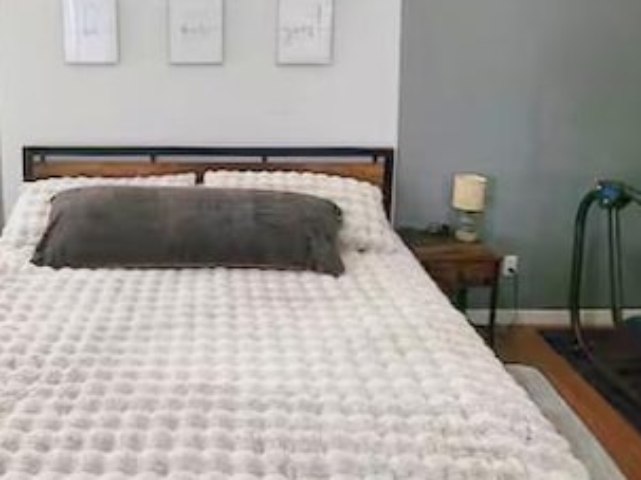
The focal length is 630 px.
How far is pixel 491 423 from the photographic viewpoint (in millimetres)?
1536

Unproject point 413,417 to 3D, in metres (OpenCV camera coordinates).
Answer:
(0.19, 0.37, 1.53)

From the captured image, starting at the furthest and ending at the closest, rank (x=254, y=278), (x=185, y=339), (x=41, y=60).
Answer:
1. (x=41, y=60)
2. (x=254, y=278)
3. (x=185, y=339)

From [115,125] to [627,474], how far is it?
7.94ft

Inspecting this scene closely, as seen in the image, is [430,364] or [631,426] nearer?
[430,364]

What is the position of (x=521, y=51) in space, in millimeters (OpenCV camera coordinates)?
(931, -912, 3109)

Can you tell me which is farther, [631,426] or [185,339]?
[631,426]

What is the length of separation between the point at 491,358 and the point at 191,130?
1726 mm

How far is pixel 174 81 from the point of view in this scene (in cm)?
288

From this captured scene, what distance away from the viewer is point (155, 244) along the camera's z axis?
7.58 ft

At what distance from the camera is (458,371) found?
1.74m

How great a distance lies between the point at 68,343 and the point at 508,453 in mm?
1102

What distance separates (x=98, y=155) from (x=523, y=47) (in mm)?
2098

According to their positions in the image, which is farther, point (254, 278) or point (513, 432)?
point (254, 278)

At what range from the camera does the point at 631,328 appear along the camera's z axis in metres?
3.27

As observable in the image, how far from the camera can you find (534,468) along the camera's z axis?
1.44m

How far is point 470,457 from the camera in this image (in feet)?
4.67

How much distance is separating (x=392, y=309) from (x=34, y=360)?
1.08 m

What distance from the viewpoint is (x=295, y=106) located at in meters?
3.01

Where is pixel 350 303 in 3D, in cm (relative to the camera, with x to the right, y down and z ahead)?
(8, 19, 215)

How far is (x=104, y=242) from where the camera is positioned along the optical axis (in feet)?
7.48

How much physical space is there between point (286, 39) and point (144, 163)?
0.91m

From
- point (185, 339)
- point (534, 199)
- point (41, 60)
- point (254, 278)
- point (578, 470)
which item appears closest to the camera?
point (578, 470)
